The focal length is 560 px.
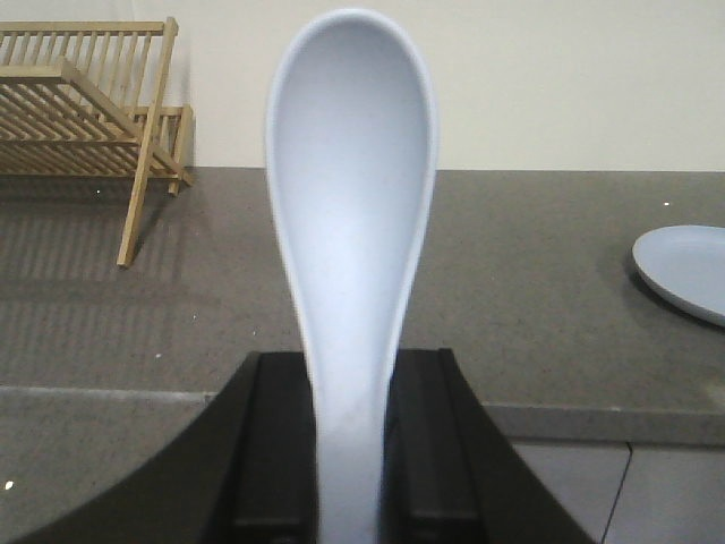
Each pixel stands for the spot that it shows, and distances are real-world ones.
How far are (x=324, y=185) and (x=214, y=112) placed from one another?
3.073ft

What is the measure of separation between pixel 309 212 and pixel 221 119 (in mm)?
938

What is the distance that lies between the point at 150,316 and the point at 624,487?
1.797 feet

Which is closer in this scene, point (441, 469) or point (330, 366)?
point (441, 469)

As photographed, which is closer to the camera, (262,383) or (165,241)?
(262,383)

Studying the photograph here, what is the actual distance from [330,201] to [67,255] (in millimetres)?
755

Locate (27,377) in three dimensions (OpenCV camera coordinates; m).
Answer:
(-0.324, 0.131, 0.570)

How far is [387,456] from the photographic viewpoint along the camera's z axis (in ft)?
0.317

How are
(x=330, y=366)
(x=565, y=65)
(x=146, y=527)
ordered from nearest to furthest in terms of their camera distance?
(x=146, y=527) < (x=330, y=366) < (x=565, y=65)

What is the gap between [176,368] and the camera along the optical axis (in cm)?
57.4

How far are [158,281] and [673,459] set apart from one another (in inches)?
24.02

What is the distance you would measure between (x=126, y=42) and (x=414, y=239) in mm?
940

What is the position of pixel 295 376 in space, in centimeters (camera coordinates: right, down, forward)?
(-1.0, 2.5, 10.9)

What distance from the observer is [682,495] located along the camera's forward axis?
585 millimetres

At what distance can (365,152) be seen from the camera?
12.5 centimetres

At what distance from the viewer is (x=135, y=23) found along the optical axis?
2.841 feet

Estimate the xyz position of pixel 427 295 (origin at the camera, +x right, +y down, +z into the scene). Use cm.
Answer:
(9.7, 5.8, 68.3)

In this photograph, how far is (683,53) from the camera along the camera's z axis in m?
0.909

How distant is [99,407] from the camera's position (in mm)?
548

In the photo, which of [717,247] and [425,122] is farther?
[717,247]

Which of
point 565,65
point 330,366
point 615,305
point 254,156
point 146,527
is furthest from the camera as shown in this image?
point 254,156

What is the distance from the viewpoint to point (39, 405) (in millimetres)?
561

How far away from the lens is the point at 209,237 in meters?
0.812
